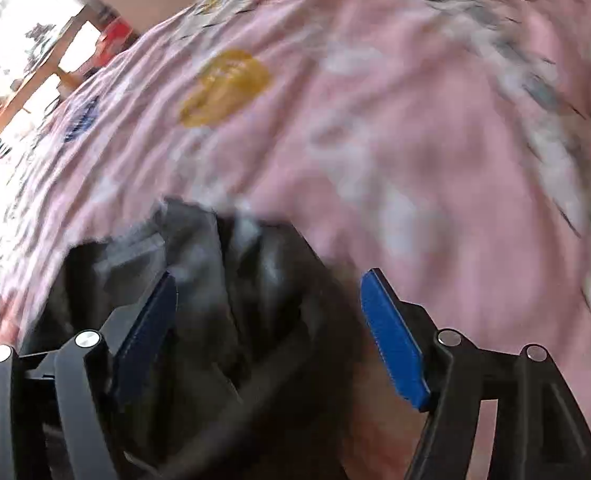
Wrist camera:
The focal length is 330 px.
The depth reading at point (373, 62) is 12.3 inches.
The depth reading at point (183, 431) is 9.7 inches.
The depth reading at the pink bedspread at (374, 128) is 11.3 inches.
